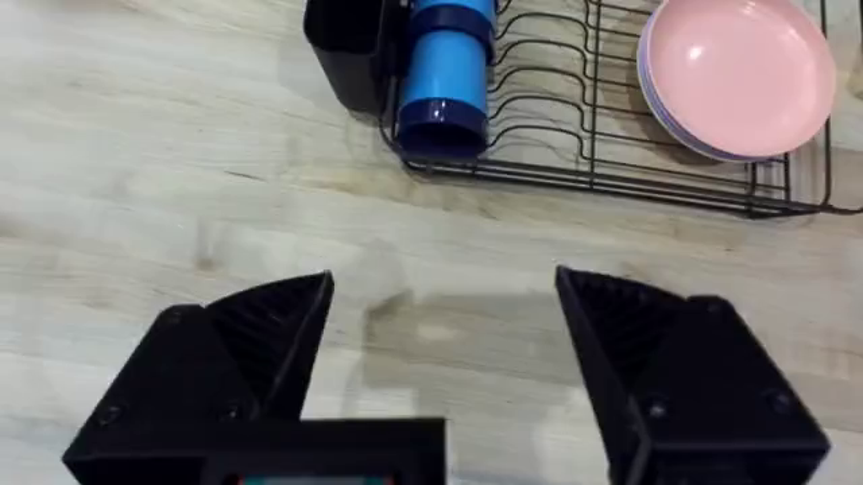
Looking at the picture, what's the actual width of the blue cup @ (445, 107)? Roughly 6.6 cm.
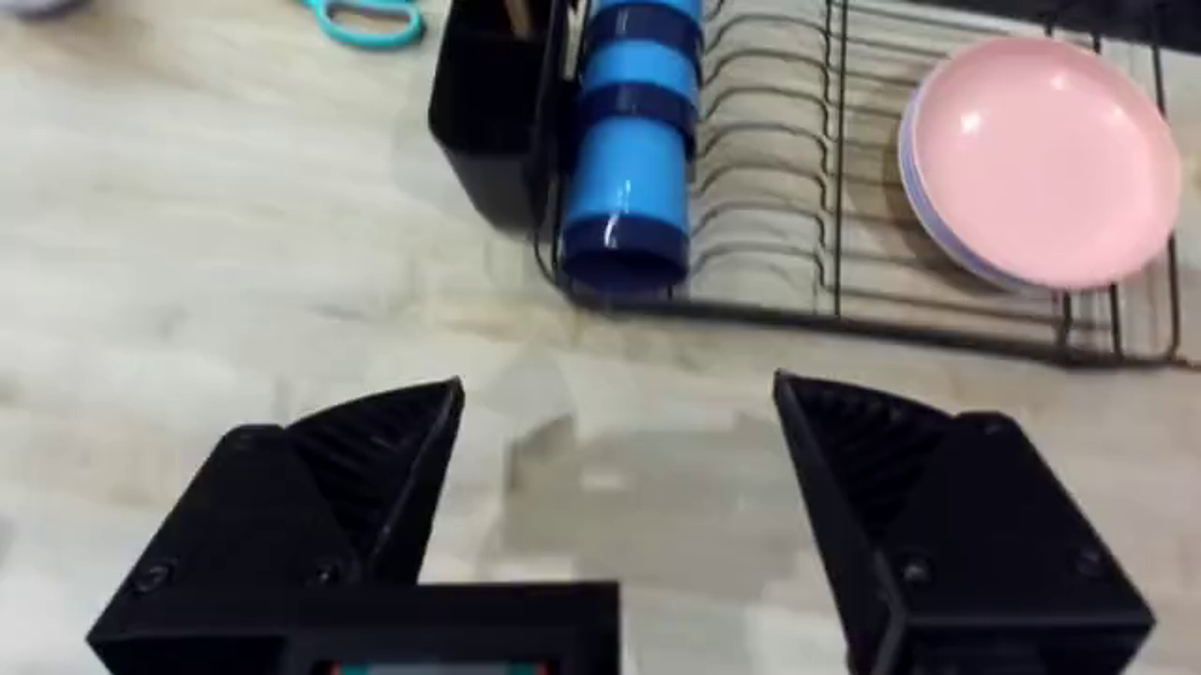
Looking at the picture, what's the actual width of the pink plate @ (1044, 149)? Roughly 17.4 cm.
